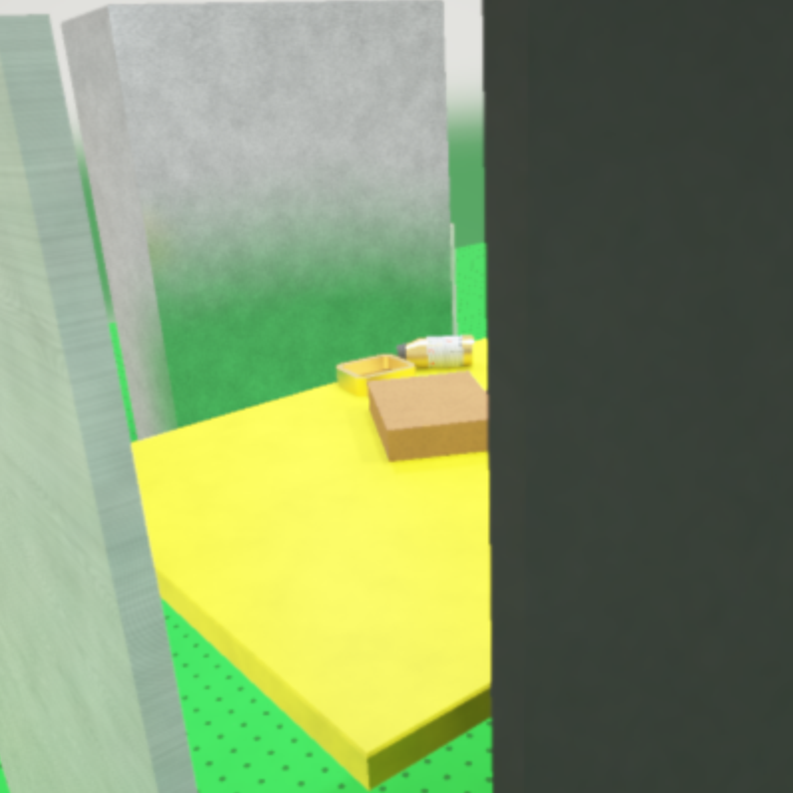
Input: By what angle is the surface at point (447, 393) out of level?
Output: 0 degrees
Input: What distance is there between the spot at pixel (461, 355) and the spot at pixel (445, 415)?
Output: 11 in
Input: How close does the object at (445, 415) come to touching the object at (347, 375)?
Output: 2 in
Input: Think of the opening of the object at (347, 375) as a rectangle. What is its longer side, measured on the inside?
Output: 3 in
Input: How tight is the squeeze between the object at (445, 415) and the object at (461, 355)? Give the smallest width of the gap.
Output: 5 in
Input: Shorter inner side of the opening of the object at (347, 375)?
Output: 3 in
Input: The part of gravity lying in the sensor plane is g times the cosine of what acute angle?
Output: 19 degrees
